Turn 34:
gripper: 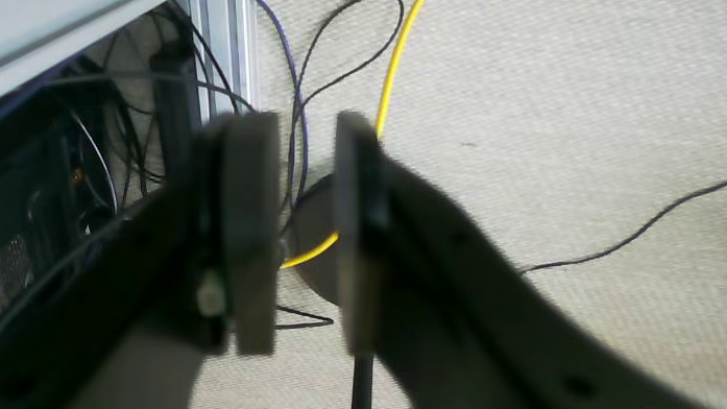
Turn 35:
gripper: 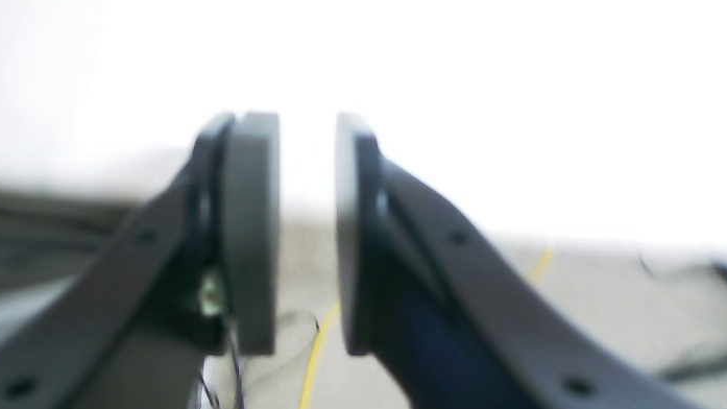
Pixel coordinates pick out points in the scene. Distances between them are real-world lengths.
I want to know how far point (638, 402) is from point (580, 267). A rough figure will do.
Somewhere around 37 in.
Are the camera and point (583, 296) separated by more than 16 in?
Yes
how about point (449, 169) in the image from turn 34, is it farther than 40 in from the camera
No
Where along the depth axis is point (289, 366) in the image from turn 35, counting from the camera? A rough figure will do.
35 in from the camera.
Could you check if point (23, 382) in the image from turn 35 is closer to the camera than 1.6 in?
No
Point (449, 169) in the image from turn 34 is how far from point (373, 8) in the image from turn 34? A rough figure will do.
It comes to 9 in.
